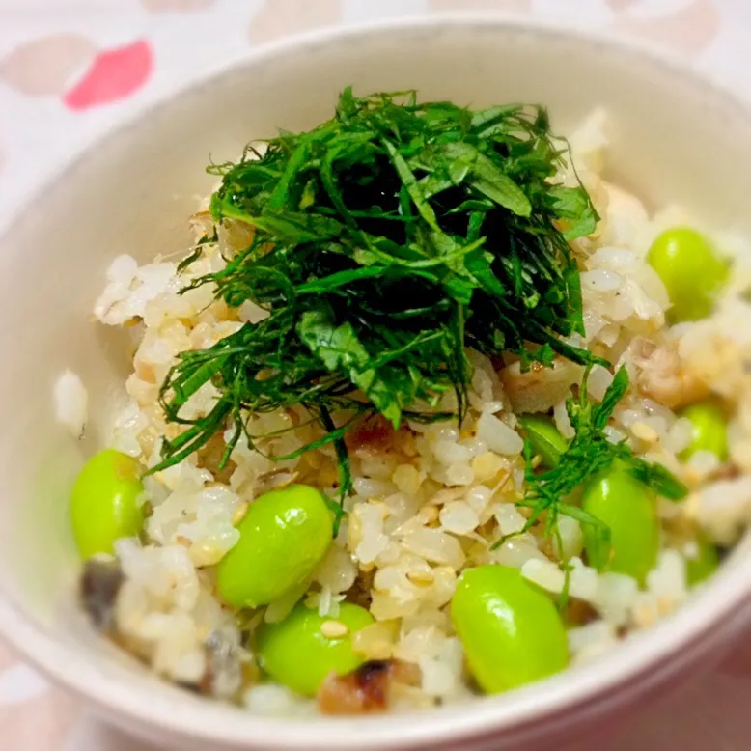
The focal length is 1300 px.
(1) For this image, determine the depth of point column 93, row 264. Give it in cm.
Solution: 19.6 centimetres
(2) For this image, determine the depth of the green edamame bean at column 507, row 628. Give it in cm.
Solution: 14.8 centimetres
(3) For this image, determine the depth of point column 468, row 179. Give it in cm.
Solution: 17.0 centimetres
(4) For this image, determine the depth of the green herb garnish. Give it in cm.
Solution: 16.2 centimetres
